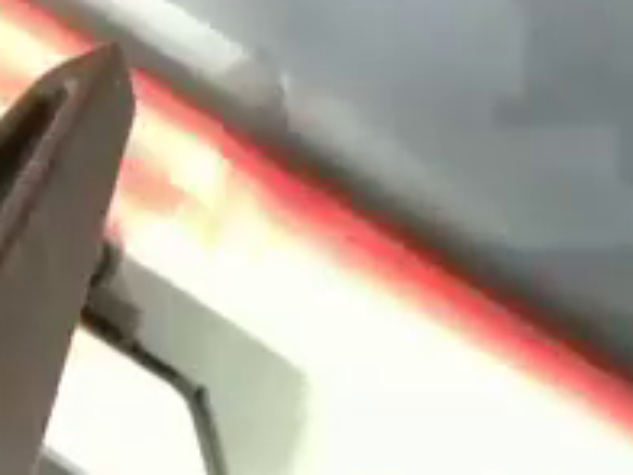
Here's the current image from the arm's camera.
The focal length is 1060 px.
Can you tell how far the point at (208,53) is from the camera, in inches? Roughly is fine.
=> Roughly 6 inches from the viewpoint.
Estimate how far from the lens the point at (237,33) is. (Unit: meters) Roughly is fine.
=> It's about 0.16 meters away.
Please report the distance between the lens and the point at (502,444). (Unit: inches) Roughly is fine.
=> Somewhere near 7 inches.
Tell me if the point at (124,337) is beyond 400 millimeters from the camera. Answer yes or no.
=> No
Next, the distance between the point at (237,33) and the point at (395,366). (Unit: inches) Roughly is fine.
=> Close to 2 inches.
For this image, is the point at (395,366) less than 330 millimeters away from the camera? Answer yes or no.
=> Yes
